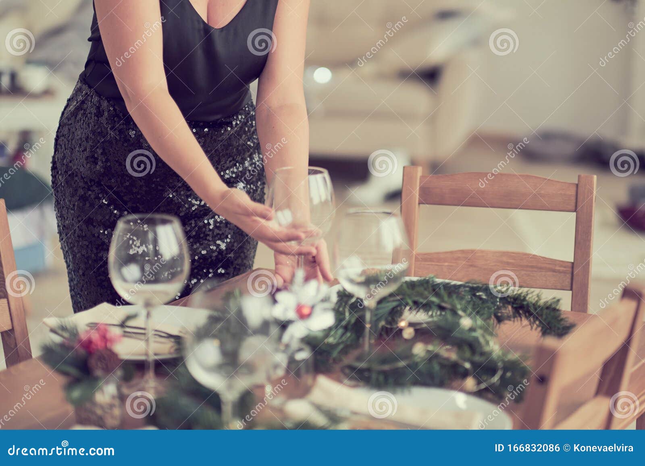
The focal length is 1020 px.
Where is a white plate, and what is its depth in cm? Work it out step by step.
Position in the image: (132, 345)
Endpoints: (43, 322), (203, 324)
Apparent span = √((203 − 43)² + (324 − 322)²) = 160 px
Real span ≈ 21.0 cm
Depth = focal length × real span ÷ apparent span = 1020 × 21.0 ÷ 160 = 133.9 cm
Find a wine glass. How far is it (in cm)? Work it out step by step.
Position in the image: (149, 268)
Endpoints: (148, 214), (151, 396)
Apparent span = √((151 − 148)² + (396 − 214)²) = 182 px
Real span ≈ 22.0 cm
Depth = focal length × real span ÷ apparent span = 1020 × 22.0 ÷ 182 = 123.3 cm
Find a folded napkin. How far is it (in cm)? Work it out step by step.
Position in the image: (398, 415)
Endpoints: (310, 392), (478, 425)
Apparent span = √((478 − 310)² + (425 − 392)²) = 171 px
Real span ≈ 18.8 cm
Depth = focal length × real span ÷ apparent span = 1020 × 18.8 ÷ 171 = 112.1 cm
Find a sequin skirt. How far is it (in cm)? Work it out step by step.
Position in the image: (144, 185)
Endpoints: (53, 187), (263, 196)
Apparent span = √((263 − 53)² + (196 − 187)²) = 210 px
Real span ≈ 40.1 cm
Depth = focal length × real span ÷ apparent span = 1020 × 40.1 ÷ 210 = 194.8 cm
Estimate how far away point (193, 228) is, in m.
1.97
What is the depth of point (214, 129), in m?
1.97
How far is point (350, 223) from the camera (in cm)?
129.5
